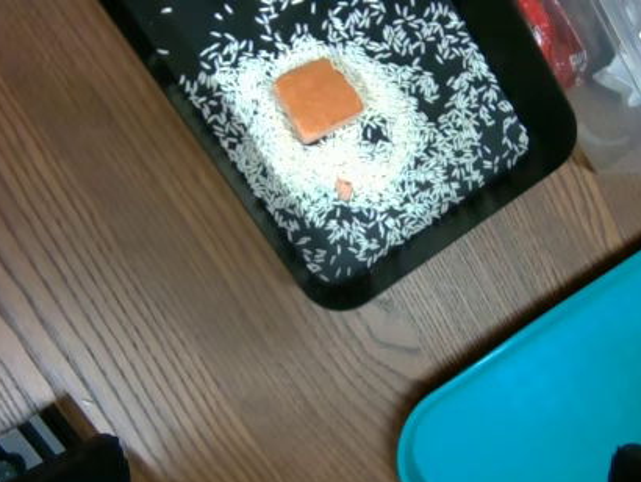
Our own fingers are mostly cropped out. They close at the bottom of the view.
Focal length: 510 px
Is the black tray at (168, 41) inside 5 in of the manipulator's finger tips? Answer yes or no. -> no
